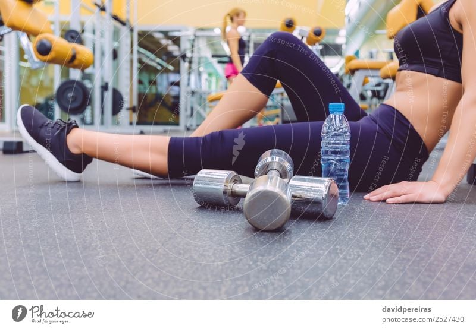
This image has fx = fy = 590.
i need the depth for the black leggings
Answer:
1.41 metres
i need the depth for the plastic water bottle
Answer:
1.50 metres
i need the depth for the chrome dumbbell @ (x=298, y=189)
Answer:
1.21 metres
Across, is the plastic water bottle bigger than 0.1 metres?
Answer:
No
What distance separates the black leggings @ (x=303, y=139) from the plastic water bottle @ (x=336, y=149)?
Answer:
0.13 metres
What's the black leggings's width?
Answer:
0.31 metres
